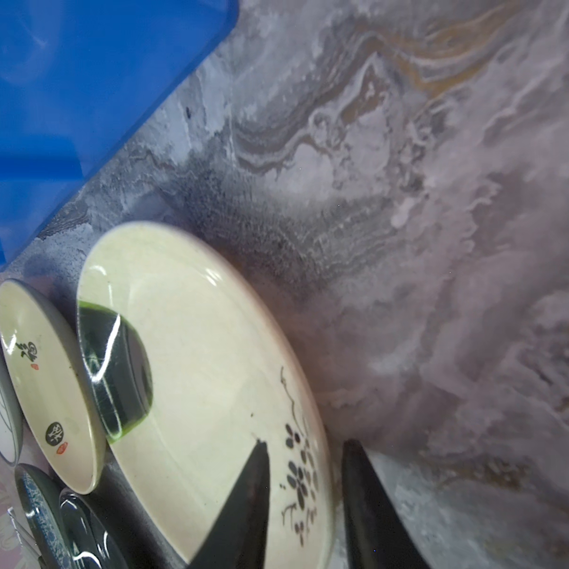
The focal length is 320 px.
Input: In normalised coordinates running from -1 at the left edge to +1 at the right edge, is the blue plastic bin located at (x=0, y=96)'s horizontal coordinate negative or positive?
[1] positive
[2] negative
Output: 2
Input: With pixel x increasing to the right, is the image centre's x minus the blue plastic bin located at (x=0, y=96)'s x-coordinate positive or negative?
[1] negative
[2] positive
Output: 2
